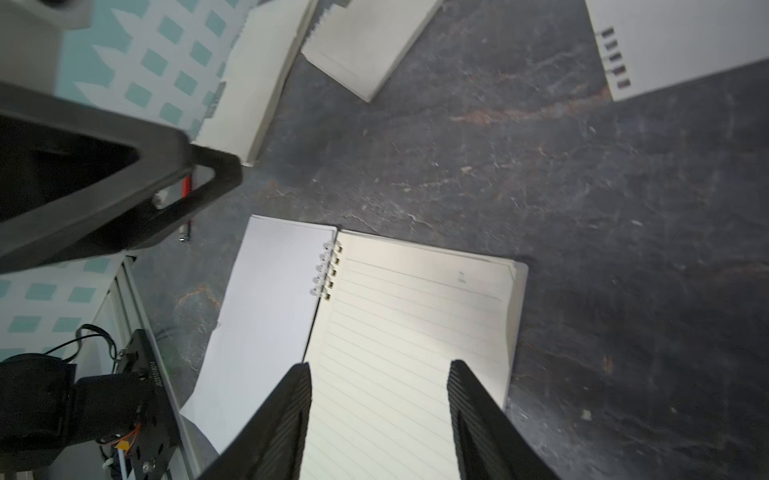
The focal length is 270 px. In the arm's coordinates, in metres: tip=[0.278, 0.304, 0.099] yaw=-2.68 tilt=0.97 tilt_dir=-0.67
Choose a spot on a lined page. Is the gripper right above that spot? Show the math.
Lined page: pixel (415, 309)
Going straight down, the gripper lands at: (457, 370)
Gap right in the picture ≈ -0.026 m
Gap up in the picture ≈ 0.037 m
Picture right, in the arm's axes = (cos(yaw), sin(yaw)) = (cos(-2.68), sin(-2.68)) = (-0.895, -0.445)
Picture up, in the arm's axes = (-sin(yaw), cos(yaw)) = (0.445, -0.895)
Move = gap right × picture right + gap up × picture up = -0.026 × (-0.895, -0.445) + 0.037 × (0.445, -0.895) = (0.040, -0.022) m
Target = tip + move = (0.278, 0.304) + (0.040, -0.022) = (0.318, 0.282) m
Distance to move = √(0.040² + (-0.022)²) = 0.046 m
Lined up (within 0.02 m)? 0.046 ≥ 0.02, so no
